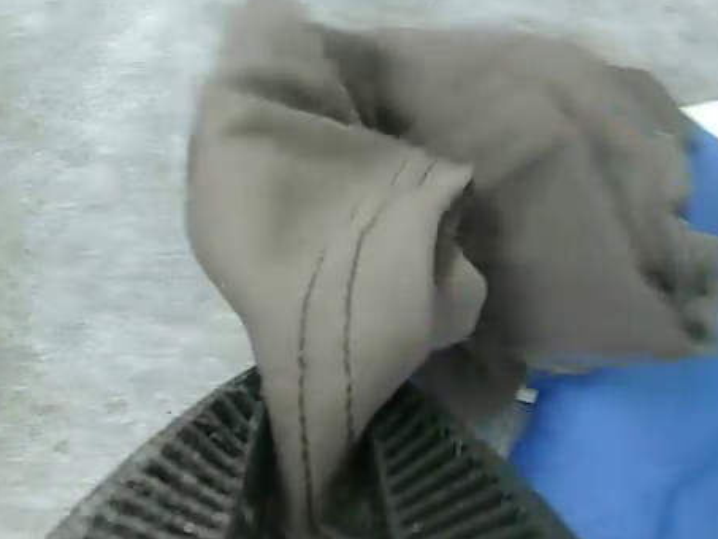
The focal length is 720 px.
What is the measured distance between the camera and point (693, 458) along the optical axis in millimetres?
219

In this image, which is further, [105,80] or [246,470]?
[105,80]

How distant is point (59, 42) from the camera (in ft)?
0.782

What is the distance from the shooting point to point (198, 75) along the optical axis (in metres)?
0.239

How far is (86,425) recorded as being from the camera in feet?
0.833

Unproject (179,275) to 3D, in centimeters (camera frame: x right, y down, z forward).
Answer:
(-6.1, 0.2, 24.7)

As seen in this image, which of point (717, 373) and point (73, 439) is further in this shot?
point (73, 439)

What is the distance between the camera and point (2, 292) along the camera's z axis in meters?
0.249

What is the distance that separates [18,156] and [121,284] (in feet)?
0.177

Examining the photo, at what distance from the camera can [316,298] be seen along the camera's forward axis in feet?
0.364

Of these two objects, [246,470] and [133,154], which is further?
[133,154]

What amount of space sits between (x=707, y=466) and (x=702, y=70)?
0.413 ft

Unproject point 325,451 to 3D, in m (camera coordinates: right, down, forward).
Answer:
(-0.005, 0.029, 0.114)

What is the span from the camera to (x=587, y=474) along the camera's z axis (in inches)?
8.53

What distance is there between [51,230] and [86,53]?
0.197ft

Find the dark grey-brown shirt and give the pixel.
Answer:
(389,222)

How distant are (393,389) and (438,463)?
0.016 metres

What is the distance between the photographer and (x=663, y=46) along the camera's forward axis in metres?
0.234
